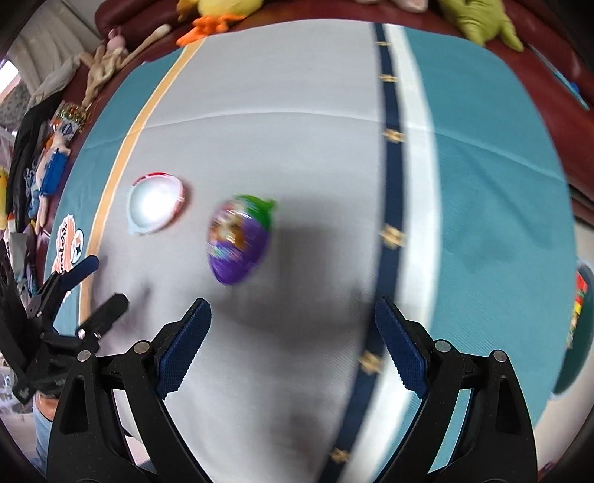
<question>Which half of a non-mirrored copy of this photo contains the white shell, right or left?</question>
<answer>left</answer>
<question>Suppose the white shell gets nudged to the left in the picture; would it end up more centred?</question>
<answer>no</answer>
